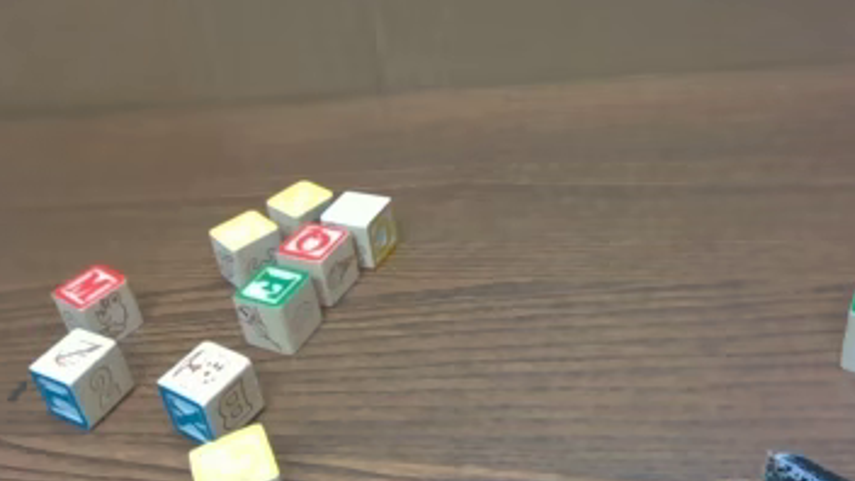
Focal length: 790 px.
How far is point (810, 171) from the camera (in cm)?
44.4
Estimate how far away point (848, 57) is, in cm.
54.9
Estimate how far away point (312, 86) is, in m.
0.661
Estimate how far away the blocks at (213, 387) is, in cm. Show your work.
True size ~ 4.2 cm
Edges: (167, 411), (254, 368)
Size in pixels = sqrt((254 - 167)**2 + (411 - 368)**2) = 97 px
Depth = focal length * true size / size in pixels = 790 * 4.2 / 97 = 34.2 cm
